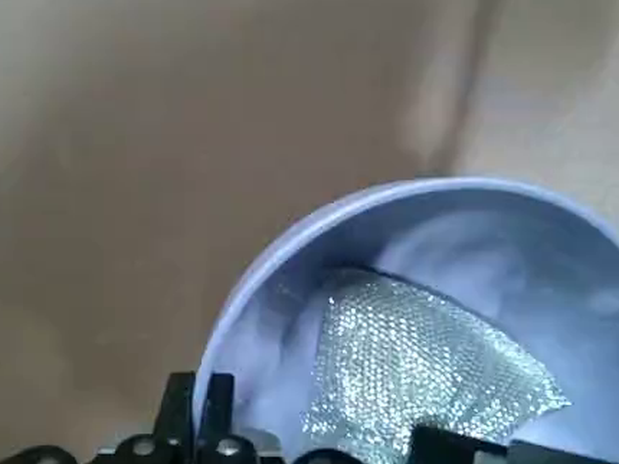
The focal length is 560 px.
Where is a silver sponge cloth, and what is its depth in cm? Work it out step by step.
Location: (408, 359)
Endpoints: (317, 351), (524, 423)
Size in pixels = √((524 − 317)² + (423 − 351)²) = 219 px
Physical size ≈ 6.9 cm
Depth = focal length × physical size / size in pixels = 560 × 6.9 / 219 = 17.6 cm
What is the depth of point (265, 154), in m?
0.179
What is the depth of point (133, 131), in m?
0.174
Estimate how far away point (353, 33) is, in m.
0.172
